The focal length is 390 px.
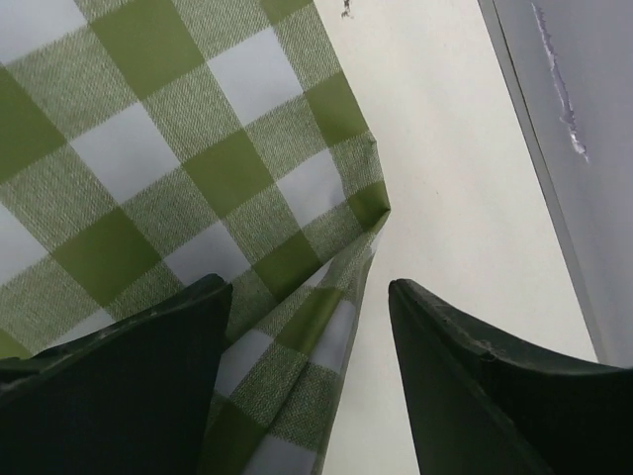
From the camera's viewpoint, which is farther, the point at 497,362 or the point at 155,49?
the point at 155,49

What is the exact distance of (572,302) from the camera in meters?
0.284

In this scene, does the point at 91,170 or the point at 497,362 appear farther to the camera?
the point at 91,170

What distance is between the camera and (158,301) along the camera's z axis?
5.32 inches

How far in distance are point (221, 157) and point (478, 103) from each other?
0.425 feet

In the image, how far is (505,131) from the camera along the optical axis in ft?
0.668

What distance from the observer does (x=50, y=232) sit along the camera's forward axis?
11.4cm

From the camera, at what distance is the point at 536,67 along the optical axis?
21.4cm

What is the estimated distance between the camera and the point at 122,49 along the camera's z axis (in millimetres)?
113

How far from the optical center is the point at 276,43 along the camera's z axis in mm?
134

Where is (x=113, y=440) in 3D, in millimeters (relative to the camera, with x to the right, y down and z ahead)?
(-35, 36, 68)

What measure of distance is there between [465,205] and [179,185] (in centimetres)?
14.1

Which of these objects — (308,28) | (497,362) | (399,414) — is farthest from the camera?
(399,414)

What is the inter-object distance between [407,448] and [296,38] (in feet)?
0.713

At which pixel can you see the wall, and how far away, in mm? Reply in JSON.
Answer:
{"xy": [584, 148], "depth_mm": 234}

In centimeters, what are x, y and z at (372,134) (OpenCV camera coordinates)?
(2.5, -4.3, 16.2)

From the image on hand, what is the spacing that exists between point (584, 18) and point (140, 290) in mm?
239

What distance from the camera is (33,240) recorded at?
11.3cm
